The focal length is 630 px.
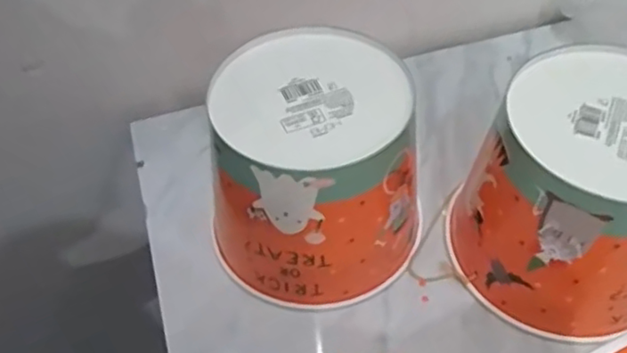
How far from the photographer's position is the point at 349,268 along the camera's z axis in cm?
42.8

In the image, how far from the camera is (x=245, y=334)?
1.445ft

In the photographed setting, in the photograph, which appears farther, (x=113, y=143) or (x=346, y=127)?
(x=113, y=143)

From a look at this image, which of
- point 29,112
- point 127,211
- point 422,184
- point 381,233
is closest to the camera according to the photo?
point 381,233

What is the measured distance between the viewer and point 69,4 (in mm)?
488

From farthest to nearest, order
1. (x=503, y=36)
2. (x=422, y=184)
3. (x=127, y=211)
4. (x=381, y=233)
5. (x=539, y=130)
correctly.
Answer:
1. (x=127, y=211)
2. (x=503, y=36)
3. (x=422, y=184)
4. (x=381, y=233)
5. (x=539, y=130)

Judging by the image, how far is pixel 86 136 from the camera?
23.56 inches

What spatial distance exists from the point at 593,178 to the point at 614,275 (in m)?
0.068

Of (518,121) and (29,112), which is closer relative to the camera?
(518,121)

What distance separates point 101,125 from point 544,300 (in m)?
0.414

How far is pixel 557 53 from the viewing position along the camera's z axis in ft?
1.368

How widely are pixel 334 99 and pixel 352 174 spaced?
0.063 meters

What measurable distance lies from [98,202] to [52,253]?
127mm

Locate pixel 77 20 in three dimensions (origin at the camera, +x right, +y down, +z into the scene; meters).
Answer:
(-0.188, -0.124, 0.503)

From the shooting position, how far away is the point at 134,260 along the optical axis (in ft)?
2.445

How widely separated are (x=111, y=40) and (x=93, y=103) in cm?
7.2

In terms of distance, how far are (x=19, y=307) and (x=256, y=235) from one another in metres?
0.459

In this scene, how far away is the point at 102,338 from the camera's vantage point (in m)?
0.749

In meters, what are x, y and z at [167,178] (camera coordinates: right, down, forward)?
(-0.123, 0.002, 0.531)

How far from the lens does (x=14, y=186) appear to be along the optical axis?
621mm

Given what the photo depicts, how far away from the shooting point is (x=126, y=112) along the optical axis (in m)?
0.589

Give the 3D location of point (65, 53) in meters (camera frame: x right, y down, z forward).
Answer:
(-0.207, -0.102, 0.526)

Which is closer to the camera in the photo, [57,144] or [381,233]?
[381,233]
